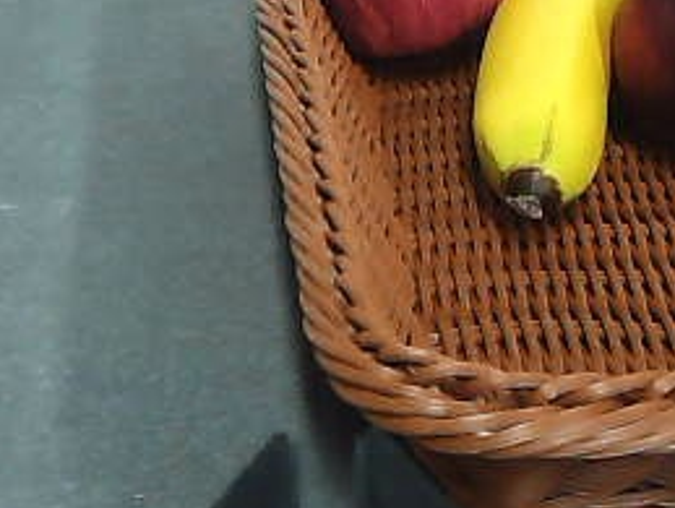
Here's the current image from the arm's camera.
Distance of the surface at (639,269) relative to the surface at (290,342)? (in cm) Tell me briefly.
~9.9 centimetres
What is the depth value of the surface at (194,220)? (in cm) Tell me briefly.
35.9 centimetres or so.
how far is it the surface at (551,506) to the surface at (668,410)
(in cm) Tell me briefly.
~5.0 centimetres
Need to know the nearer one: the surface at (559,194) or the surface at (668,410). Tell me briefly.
The surface at (668,410) is nearer.
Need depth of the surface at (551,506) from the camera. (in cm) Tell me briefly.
25.5 centimetres from the camera.
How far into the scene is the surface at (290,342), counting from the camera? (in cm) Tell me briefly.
Estimated at 31.5 centimetres.
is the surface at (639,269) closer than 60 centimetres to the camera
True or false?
True.
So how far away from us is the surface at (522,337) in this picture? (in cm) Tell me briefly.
Somewhere near 30.7 centimetres.
